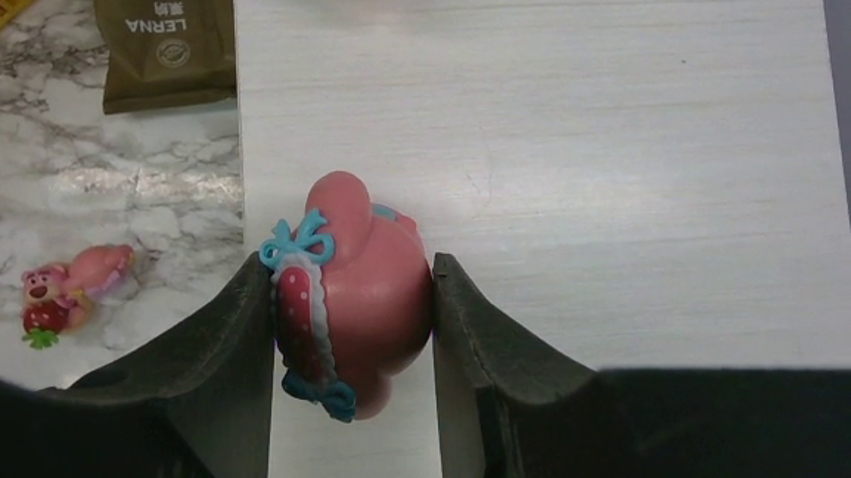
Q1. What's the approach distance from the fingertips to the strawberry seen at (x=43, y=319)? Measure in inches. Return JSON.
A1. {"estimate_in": 5.3}

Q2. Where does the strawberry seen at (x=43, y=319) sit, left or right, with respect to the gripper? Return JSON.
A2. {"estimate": "left"}

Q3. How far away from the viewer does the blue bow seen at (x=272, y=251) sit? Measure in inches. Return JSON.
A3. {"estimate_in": 5.2}

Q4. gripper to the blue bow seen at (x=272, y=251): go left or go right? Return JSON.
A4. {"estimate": "left"}

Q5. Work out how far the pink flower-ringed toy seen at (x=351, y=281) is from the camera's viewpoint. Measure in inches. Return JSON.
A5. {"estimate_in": 4.8}

